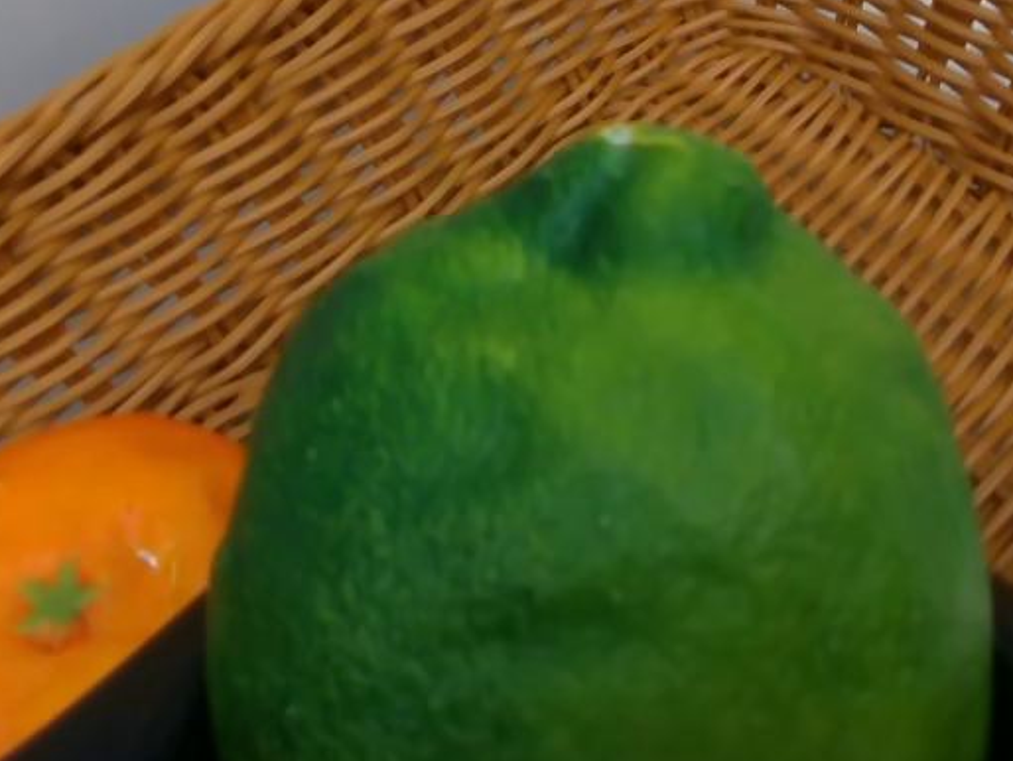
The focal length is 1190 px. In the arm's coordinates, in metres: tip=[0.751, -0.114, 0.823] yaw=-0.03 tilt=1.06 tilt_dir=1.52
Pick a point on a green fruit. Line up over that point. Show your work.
Green fruit: pixel (604, 489)
Where the gripper would land: (596, 606)
Offset right in the image ≈ -0.003 m
Offset up in the image ≈ -0.016 m, ignoring height (the point only appears above the landing spot because of the viewpoint)
Image right, in the arm's axes = (cos(yaw), sin(yaw)) = (cos(-0.03), sin(-0.03)) = (1.000, -0.030)
Image up, in the arm's axes = (-sin(yaw), cos(yaw)) = (0.030, 1.000)
Move = offset right × image right + offset up × image up = -0.003 × (1.000, -0.030) + (-0.016) × (0.030, 1.000) = (-0.003, -0.016) m
Target = tip + move = (0.751, -0.114) + (-0.003, -0.016) = (0.748, -0.130) m
Distance to move = √((-0.003)² + (-0.016)²) = 0.016 m
Lined up before moving (within 0.02 m)? 0.016 < 0.02, so yes
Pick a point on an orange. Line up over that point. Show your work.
Orange: pixel (50, 594)
Where the gripper would land: (596, 606)
Offset right in the image ≈ -0.062 m
Offset up in the image ≈ 0.009 m
Image right, in the arm's axes = (cos(yaw), sin(yaw)) = (cos(-0.03), sin(-0.03)) = (1.000, -0.030)
Image up, in the arm's axes = (-sin(yaw), cos(yaw)) = (0.030, 1.000)
Move = offset right × image right + offset up × image up = -0.062 × (1.000, -0.030) + 0.009 × (0.030, 1.000) = (-0.062, 0.011) m
Target = tip + move = (0.751, -0.114) + (-0.062, 0.011) = (0.689, -0.103) m
Distance to move = √((-0.062)² + 0.011²) = 0.063 m
Lined up before moving (within 0.02 m)? 0.063 ≥ 0.02, so no
